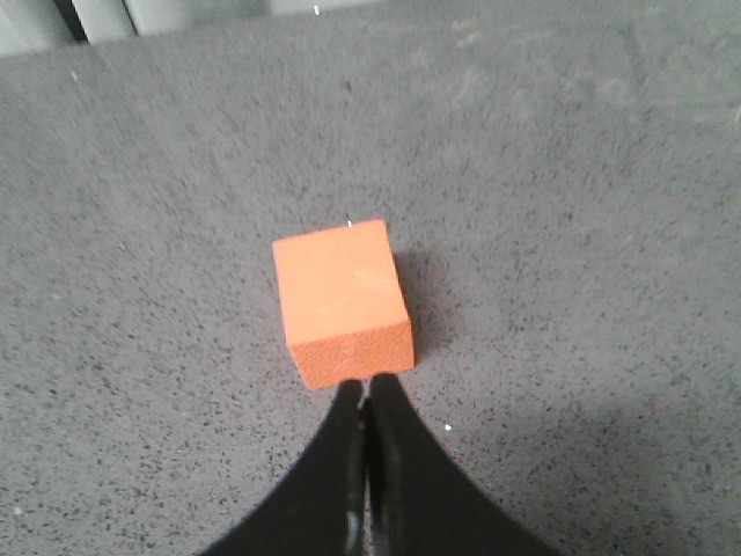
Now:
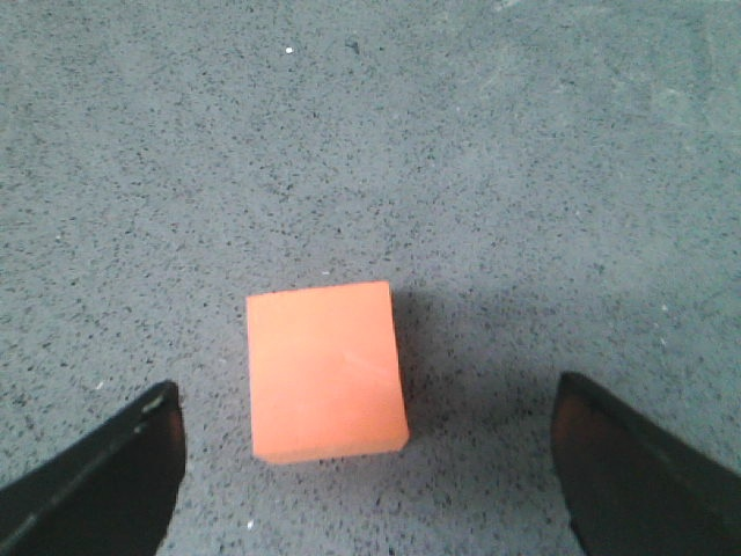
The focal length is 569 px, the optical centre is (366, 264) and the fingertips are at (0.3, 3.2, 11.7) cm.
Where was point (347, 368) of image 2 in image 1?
[355, 280]
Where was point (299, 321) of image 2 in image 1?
[315, 253]
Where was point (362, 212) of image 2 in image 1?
[365, 200]
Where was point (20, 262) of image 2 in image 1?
[92, 267]
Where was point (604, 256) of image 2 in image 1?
[571, 206]
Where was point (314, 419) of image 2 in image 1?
[333, 317]
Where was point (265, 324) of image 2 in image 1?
[289, 258]
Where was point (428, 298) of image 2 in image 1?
[426, 254]
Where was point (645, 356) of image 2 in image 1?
[617, 276]
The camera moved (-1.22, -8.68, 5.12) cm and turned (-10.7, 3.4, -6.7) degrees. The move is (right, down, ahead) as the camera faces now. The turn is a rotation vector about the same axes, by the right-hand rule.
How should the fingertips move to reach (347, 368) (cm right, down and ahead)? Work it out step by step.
In image 1: (355, 280)
Lens distortion: small
Corrected for the turn = (355, 280) rotated by (10.7, -3.4, 6.7) degrees = (325, 170)
Shift in y = 170 - 368 = -198 px
Pixels from centre = 170 - 264 = -94 px
Depth = (focal length * move down - pixels from centre * move ahead) / shift = (569 * (-8.68) - (-94) * 5.12) / (-198) = (-4938.92 - (-481.28)) / (-198) = -4457.64 / (-198) = 22.5 cm
Right of the camera = (x - centre x) * depth / focal length = (347 - 366) * 22.5 / 569 = -0.8 cm
Down from the camera = (y - centre y) * depth / focal length = (368 - 264) * 22.5 / 569 = 4.1 cm
Offset = (right, down, depth) - fingertips = (-0.8, 4.1, 22.5) - (0.3, 3.2, 11.7) = (-1.1, 0.9, 10.8) cm
Between the fingers? no
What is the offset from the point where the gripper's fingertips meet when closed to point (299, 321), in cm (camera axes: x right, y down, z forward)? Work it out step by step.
In image 1: (315, 253)
Lens distortion: small
Corrected for the turn = (315, 253) rotated by (10.7, -3.4, 6.7) degrees = (287, 137)
Shift in y = 137 - 321 = -184 px
Pixels from centre = 137 - 264 = -127 px
Depth = (focal length * move down - pixels from centre * move ahead) / shift = (569 * (-8.68) - (-127) * 5.12) / (-184) = (-4938.92 - (-650.24)) / (-184) = -4288.68 / (-184) = 23.3 cm
Right of the camera = (x - centre x) * depth / focal length = (299 - 366) * 23.3 / 569 = -2.7 cm
Down from the camera = (y - centre y) * depth / focal length = (321 - 264) * 23.3 / 569 = 2.3 cm
Offset = (right, down, depth) - fingertips = (-2.7, 2.3, 23.3) - (0.3, 3.2, 11.7) = (-3.0, -0.9, 11.6) cm
Between the fingers? no
